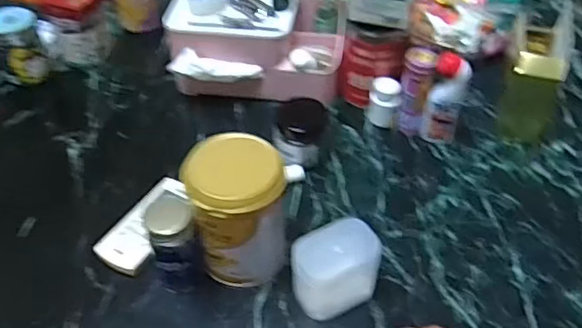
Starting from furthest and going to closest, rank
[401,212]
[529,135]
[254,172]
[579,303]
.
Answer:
[529,135], [401,212], [579,303], [254,172]

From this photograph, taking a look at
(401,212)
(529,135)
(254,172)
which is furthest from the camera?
(529,135)

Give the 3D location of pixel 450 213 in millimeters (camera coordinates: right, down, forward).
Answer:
(196, 61, 691)

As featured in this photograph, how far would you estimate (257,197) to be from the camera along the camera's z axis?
1.762 ft

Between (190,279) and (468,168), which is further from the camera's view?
(468,168)

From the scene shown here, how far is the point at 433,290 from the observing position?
0.616 meters

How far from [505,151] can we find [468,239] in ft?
0.560

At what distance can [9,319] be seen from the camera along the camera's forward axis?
0.598m

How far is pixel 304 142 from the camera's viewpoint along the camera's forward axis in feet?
2.410

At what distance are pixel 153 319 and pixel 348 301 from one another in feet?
0.679

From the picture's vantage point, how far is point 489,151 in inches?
30.24

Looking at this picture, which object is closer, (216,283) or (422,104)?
(216,283)

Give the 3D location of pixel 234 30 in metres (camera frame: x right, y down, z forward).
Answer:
(-0.080, -0.189, 0.793)

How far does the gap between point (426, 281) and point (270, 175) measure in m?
0.221

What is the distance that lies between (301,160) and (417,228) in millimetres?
171

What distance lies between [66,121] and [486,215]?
0.596 meters

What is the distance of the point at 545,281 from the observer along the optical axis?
620 mm

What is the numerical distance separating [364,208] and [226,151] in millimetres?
218

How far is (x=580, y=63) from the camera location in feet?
2.949

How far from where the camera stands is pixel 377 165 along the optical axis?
74.6 centimetres

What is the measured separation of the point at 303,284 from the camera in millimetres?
568

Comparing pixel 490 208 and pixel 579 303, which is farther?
pixel 490 208

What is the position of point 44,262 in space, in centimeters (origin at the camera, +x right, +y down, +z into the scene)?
(-28.2, 11.2, 64.3)
